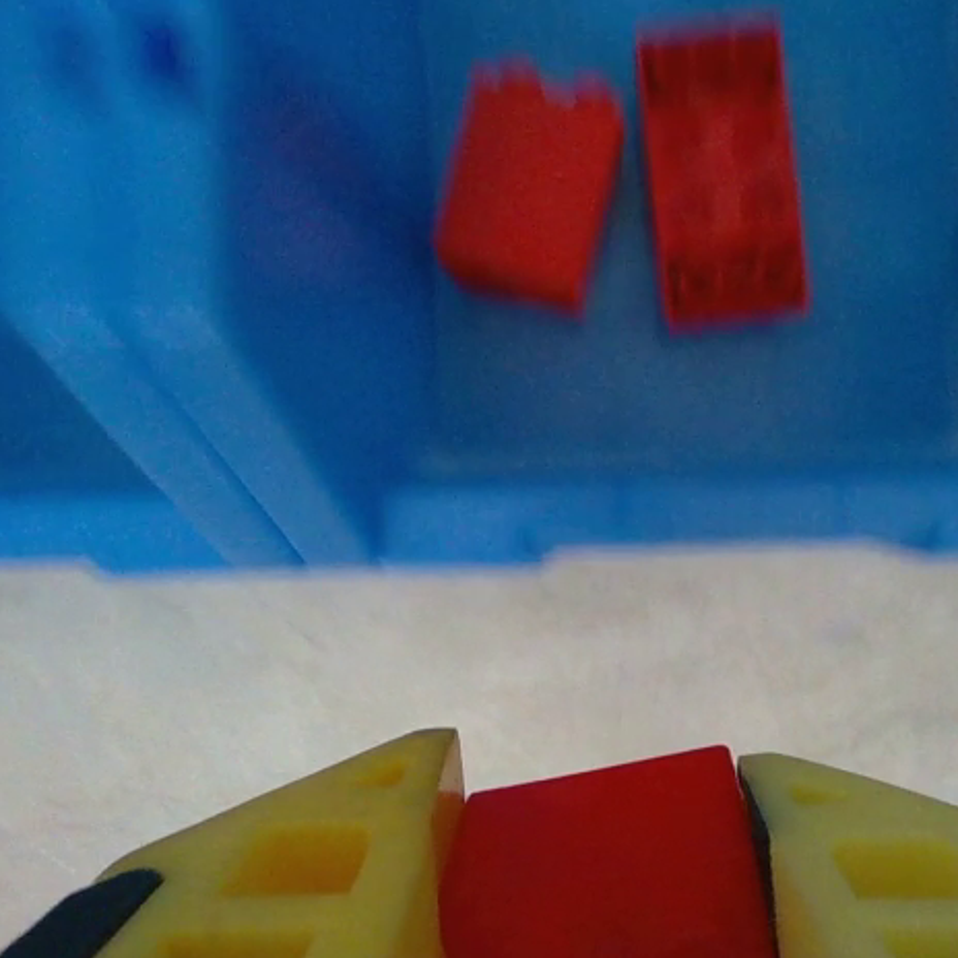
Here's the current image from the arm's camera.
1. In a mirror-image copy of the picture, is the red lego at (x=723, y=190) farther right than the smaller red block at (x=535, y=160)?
No.
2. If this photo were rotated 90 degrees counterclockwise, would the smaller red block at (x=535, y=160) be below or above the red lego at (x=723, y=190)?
Below.
